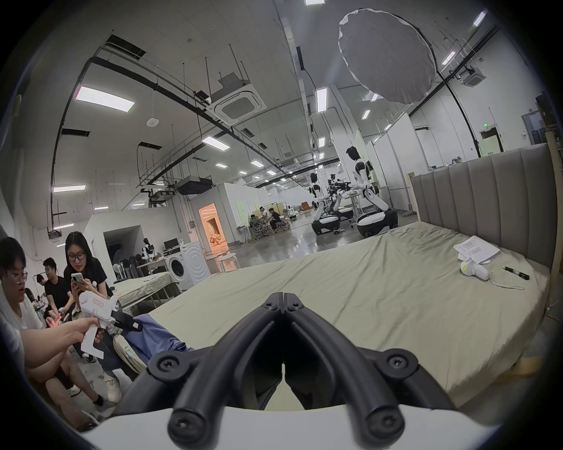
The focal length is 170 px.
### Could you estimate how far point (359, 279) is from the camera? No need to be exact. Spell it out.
two feet

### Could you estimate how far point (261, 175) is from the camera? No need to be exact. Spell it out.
thirty feet

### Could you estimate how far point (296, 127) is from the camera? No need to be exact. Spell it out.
twenty-seven feet

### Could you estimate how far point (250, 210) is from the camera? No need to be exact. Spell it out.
thirty feet

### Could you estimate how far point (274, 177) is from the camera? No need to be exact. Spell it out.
twenty-nine feet

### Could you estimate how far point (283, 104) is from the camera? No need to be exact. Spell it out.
twenty feet

